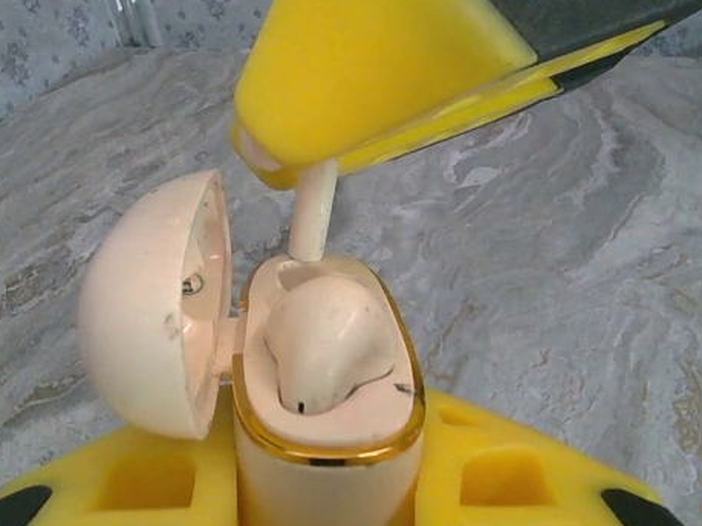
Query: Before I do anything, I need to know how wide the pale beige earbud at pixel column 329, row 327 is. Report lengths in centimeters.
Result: around 1.5 cm
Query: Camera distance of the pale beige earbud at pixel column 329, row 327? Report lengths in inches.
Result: around 2.6 in
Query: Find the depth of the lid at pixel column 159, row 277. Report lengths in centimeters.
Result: around 6.4 cm
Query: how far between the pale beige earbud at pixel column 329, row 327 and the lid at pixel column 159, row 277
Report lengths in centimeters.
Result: around 1.9 cm
